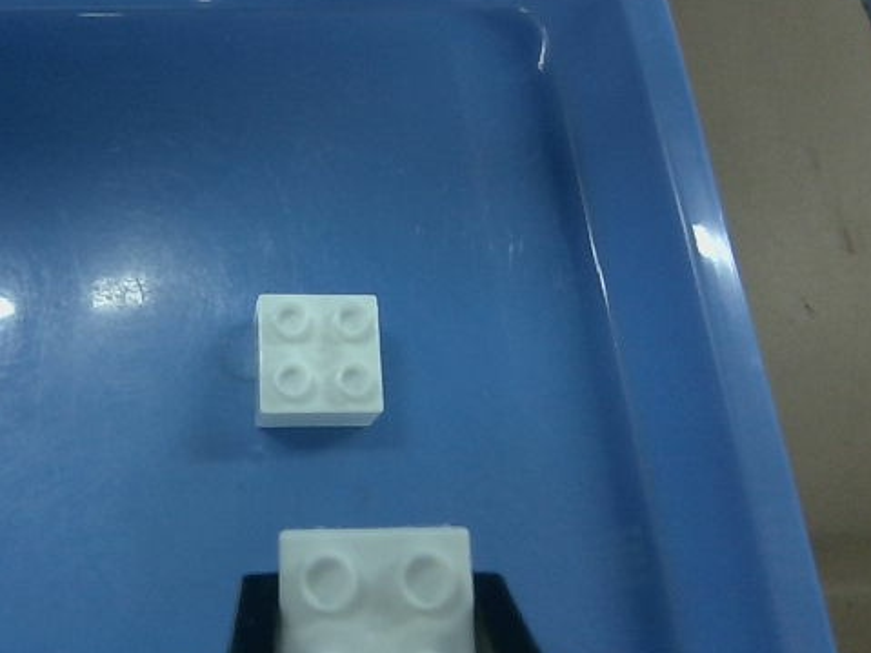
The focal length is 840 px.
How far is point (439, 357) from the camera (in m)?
0.24
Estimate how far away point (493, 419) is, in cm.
24.0
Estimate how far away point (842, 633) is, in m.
0.23
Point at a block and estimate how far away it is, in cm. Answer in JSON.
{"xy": [375, 650], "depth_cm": 13.3}
